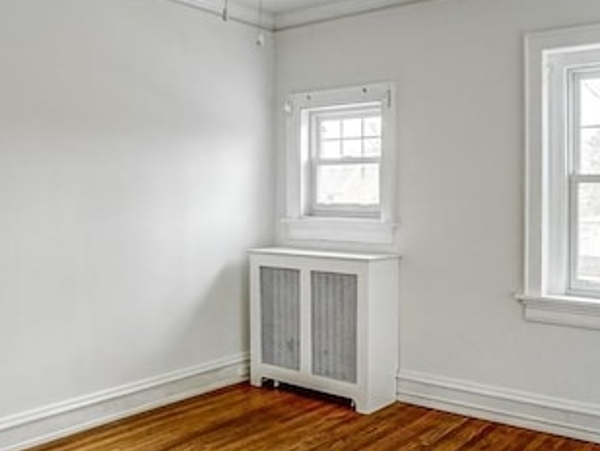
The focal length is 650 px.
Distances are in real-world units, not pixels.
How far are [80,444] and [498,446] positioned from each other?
223 cm

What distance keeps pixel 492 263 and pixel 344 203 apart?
4.18 feet

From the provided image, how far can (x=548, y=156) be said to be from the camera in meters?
3.55

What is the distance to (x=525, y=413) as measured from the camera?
11.9 feet

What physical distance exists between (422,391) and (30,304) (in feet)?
7.68

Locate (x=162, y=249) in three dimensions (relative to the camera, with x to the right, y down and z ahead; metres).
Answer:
(-0.85, 0.15, 4.21)

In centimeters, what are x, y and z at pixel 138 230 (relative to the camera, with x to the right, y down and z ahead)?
(-96, 3, 408)

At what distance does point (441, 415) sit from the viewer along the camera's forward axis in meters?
3.90

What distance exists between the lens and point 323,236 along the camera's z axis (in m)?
4.65

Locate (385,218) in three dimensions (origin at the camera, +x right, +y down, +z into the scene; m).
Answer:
(0.58, -0.05, 4.26)

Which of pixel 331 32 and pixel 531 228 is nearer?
pixel 531 228

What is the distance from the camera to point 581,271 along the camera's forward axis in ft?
11.6

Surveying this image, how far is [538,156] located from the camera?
3536 millimetres

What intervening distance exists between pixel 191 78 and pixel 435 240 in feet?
6.27

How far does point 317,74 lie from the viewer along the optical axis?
462 cm

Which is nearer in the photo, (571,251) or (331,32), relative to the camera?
(571,251)

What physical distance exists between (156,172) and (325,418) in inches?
72.4

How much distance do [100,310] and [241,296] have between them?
1109 mm

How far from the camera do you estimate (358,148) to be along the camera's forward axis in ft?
15.0

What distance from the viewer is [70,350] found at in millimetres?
3767
